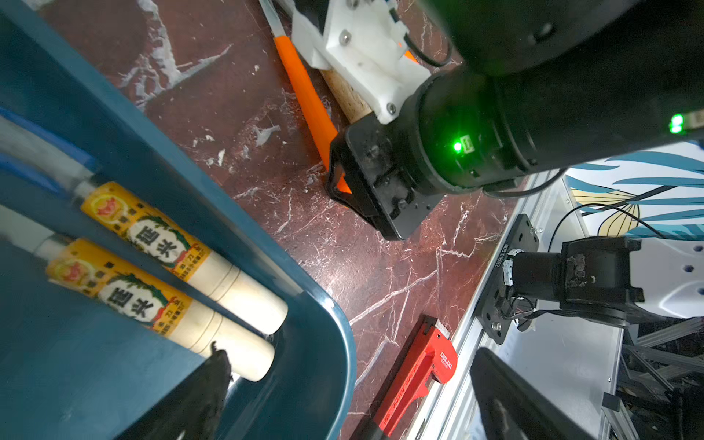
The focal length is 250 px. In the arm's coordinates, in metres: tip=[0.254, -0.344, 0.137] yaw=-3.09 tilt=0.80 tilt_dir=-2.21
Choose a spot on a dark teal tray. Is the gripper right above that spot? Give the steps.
Dark teal tray: pixel (84, 378)
Spot straight below the gripper: (278, 310)
Gap right in the picture ≈ -0.098 m
Gap up in the picture ≈ -0.026 m
Picture right, in the arm's axes = (cos(yaw), sin(yaw)) = (cos(-3.09), sin(-3.09)) = (-0.999, -0.052)
Picture up, in the arm's axes = (-sin(yaw), cos(yaw)) = (0.052, -0.999)
Move = gap right × picture right + gap up × picture up = -0.098 × (-0.999, -0.052) + (-0.026) × (0.052, -0.999) = (0.097, 0.031) m
Target = tip + move = (0.254, -0.344) + (0.097, 0.031) = (0.351, -0.313) m
Length of the move = √(0.097² + 0.031²) = 0.102 m
Lined up (within 0.02 m)? 0.102 ≥ 0.02, so no
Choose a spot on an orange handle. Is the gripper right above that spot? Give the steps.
Orange handle: pixel (323, 132)
Spot straight below the gripper: (278, 310)
Gap right in the picture ≈ 0.036 m
Gap up in the picture ≈ 0.131 m
Picture right, in the arm's axes = (cos(yaw), sin(yaw)) = (cos(-3.09), sin(-3.09)) = (-0.999, -0.052)
Picture up, in the arm's axes = (-sin(yaw), cos(yaw)) = (0.052, -0.999)
Move = gap right × picture right + gap up × picture up = 0.036 × (-0.999, -0.052) + 0.131 × (0.052, -0.999) = (-0.029, -0.133) m
Target = tip + move = (0.254, -0.344) + (-0.029, -0.133) = (0.225, -0.477) m
Length of the move = √((-0.029)² + (-0.133)²) = 0.136 m
Lined up (within 0.02 m)? 0.136 ≥ 0.02, so no
